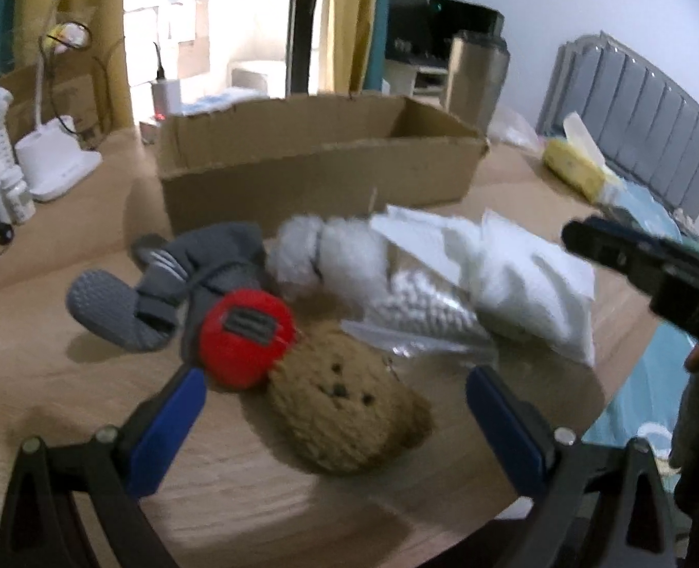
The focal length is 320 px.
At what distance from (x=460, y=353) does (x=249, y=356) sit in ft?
0.365

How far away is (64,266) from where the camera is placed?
0.174 m

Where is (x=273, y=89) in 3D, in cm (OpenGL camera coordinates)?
(-54.6, 144.3, -197.6)

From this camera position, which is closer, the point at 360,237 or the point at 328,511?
the point at 328,511

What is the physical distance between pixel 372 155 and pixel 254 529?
0.218 metres

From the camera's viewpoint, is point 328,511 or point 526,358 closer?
point 328,511

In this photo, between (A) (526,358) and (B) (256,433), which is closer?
(B) (256,433)

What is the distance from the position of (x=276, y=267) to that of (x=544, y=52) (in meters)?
2.272

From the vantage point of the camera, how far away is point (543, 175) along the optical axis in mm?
380

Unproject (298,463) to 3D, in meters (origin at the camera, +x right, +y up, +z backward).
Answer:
(-0.022, -0.081, -0.124)

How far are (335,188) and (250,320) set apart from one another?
109mm

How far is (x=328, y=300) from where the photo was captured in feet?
0.619

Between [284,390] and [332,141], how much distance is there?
0.264 meters

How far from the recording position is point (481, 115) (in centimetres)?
38.8

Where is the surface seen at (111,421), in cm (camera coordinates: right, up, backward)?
(-12.0, -7.1, -11.5)

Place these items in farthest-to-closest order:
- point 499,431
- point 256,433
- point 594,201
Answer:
point 594,201 → point 256,433 → point 499,431

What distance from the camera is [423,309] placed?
0.159 m

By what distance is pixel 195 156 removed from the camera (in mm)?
249

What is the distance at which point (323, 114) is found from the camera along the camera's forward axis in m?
0.279

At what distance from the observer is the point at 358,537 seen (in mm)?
103

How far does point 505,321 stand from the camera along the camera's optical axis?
0.164 m

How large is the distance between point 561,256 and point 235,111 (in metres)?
0.288

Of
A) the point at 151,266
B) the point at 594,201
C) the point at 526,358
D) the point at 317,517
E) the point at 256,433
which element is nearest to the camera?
the point at 317,517
